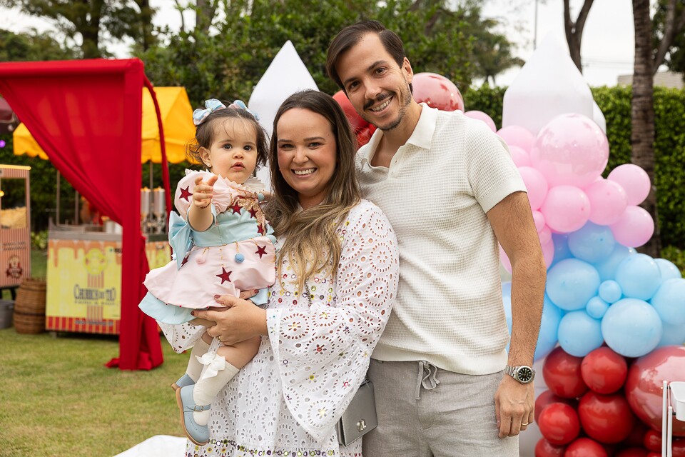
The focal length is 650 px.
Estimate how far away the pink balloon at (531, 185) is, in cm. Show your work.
Endpoints: (524, 166), (538, 209)
True span ≈ 22.7 cm
Apparent span = √((538 - 524)² + (209 - 166)²) = 45 px
Distance from the camera = focal length · true span / apparent span = 650 · 22.7 / 45 = 327.9 cm
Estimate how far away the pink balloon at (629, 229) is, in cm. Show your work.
Endpoints: (647, 211), (618, 243)
True span ≈ 21.8 cm
Apparent span = √((647 - 618)² + (243 - 211)²) = 43 px
Distance from the camera = focal length · true span / apparent span = 650 · 21.8 / 43 = 329.5 cm
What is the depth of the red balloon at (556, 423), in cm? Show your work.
Endpoints: (559, 402), (559, 445)
True span ≈ 22.1 cm
Apparent span = 445 - 402 = 43 px
Distance from the camera = focal length · true span / apparent span = 650 · 22.1 / 43 = 334.1 cm
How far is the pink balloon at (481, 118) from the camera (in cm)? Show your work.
Endpoints: (464, 112), (496, 131)
True span ≈ 21.5 cm
Apparent span = √((496 - 464)² + (131 - 112)²) = 37 px
Distance from the camera = focal length · true span / apparent span = 650 · 21.5 / 37 = 377.7 cm
